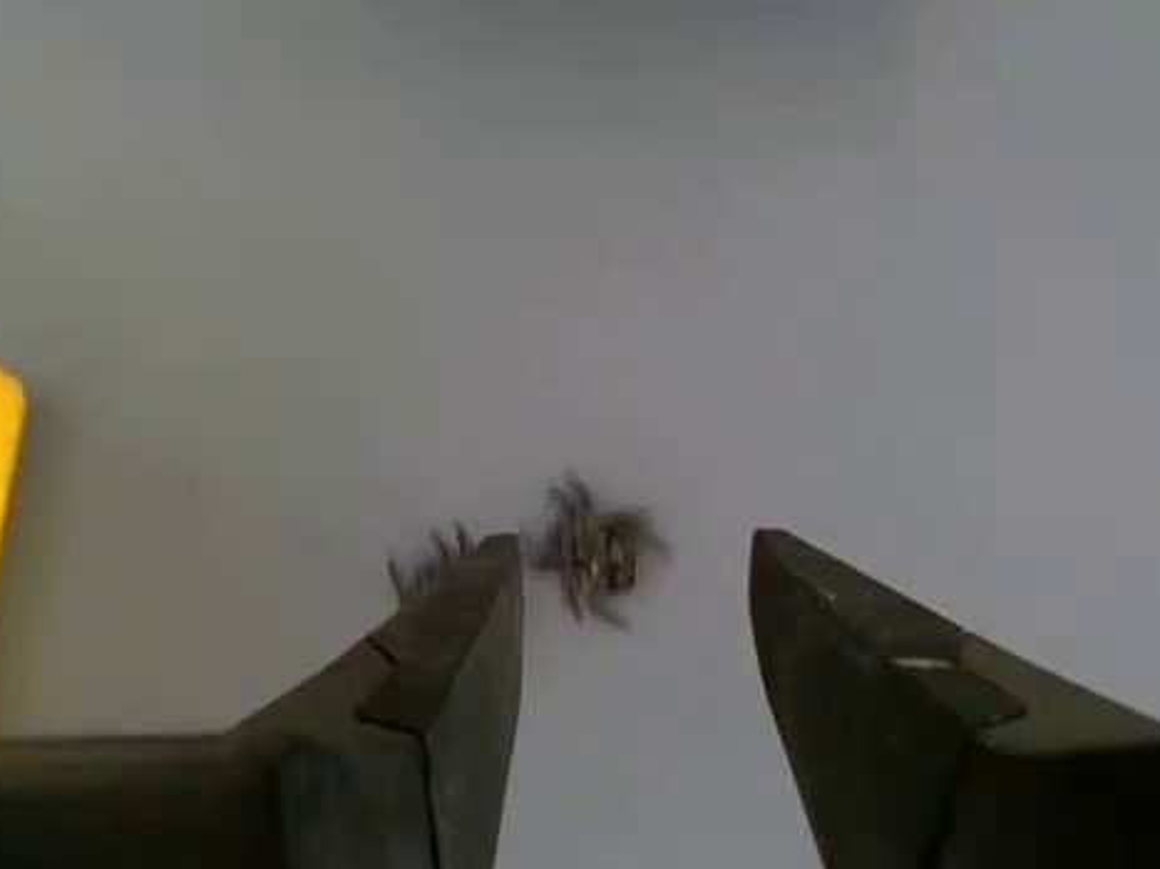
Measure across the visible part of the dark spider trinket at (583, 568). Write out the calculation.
Physical size ≈ 2.3 cm
Edge pixels: (566, 604), (613, 511)
Size in pixels = √((613 − 566)² + (604 − 511)²) = 104 px
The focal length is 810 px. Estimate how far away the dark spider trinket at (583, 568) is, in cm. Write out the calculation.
Distance = focal length × physical size / size in pixels = 810 × 2.3 / 104 = 17.9 cm
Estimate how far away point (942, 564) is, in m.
0.190
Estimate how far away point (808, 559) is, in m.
0.094
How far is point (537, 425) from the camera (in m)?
0.183
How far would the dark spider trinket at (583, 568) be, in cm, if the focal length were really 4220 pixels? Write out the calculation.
Distance = focal length × physical size / size in pixels = 4220 × 2.3 / 104 = 93.3 cm
